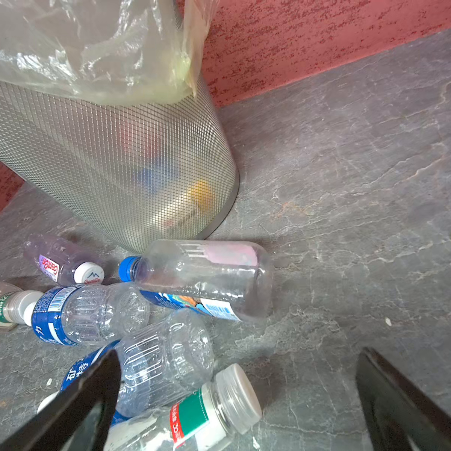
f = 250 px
forward distance from the gripper tips along the gripper's pointing direction to the bottle seen at (213,277) (cm):
11.9
the blue label seen at (47,327) depth along approach from the gripper tips (cm):
13.6
the blue label seen at (47,327) horizontal side vs hand:
left
